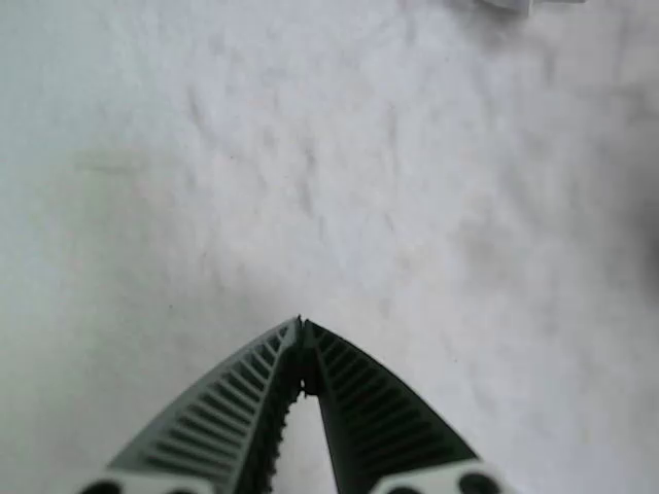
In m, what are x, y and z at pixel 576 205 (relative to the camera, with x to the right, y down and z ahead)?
(0.076, -0.011, 0.140)

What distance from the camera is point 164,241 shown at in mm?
166

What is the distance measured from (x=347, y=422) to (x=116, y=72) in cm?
15.1

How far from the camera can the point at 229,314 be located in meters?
0.159

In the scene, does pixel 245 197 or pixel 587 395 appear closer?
pixel 587 395

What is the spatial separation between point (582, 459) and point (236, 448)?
0.108m

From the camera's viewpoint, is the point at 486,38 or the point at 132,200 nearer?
the point at 486,38

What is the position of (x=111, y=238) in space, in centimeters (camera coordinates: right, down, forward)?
(-7.5, -0.1, 17.0)

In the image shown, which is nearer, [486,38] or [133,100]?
[486,38]

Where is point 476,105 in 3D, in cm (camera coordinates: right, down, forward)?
(4.9, -4.3, 14.7)

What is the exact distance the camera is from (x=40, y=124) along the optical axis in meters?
0.179

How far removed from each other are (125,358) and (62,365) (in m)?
0.026

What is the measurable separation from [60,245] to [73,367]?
4.5 cm

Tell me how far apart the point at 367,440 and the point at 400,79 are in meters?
0.113

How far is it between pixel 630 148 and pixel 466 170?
4.6cm

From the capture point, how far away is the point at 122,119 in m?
0.172

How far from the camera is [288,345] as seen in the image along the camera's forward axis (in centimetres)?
11.5

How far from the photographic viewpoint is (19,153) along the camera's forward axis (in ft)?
0.590

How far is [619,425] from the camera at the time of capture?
134 millimetres

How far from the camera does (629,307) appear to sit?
135mm

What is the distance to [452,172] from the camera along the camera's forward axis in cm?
14.8
